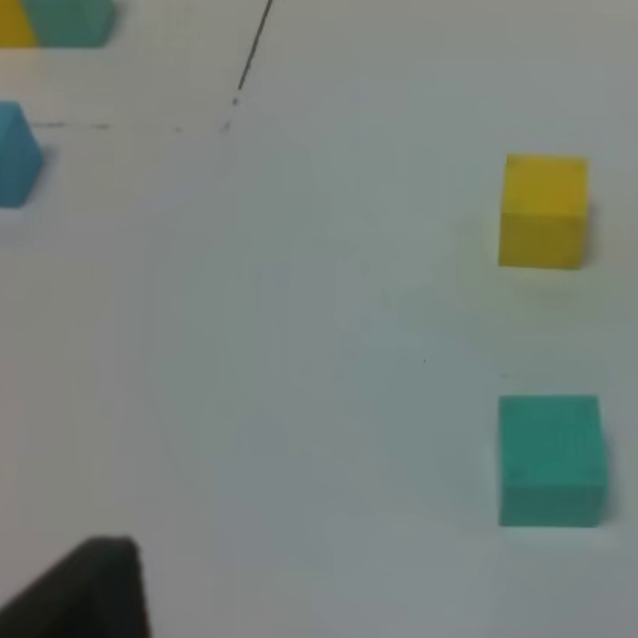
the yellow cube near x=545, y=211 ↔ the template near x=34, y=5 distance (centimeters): 35.6
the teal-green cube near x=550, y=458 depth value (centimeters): 36.0
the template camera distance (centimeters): 57.4
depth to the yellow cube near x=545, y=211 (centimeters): 43.8
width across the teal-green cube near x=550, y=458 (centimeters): 4.3
